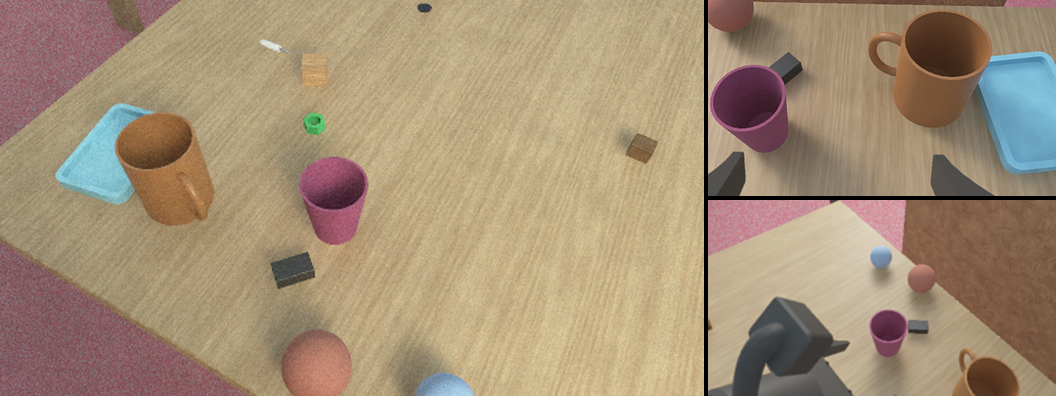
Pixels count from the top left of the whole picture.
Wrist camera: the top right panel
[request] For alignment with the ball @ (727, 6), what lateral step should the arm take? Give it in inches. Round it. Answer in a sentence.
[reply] Relative to the jaws, the side-to-side position of the ball @ (727, 6) is 6 inches to the left.
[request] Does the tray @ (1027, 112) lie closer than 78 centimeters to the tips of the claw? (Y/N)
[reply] Y
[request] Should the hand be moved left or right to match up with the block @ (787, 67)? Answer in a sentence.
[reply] From the hand's current position, the block @ (787, 67) is to the left.
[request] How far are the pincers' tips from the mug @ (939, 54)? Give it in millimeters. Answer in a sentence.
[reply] Distance from the claw tips to the mug @ (939, 54) is estimated at 307 millimeters.
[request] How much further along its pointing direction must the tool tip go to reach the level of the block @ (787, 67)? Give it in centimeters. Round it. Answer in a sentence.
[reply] Depth-wise, along the approach, the block @ (787, 67) lies in front of the fingers by 29 centimeters.
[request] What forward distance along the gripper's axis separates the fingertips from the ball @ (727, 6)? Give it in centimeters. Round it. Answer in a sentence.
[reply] Moving straight along its axis, the tool tip reaches the level of the ball @ (727, 6) after 32 centimeters.
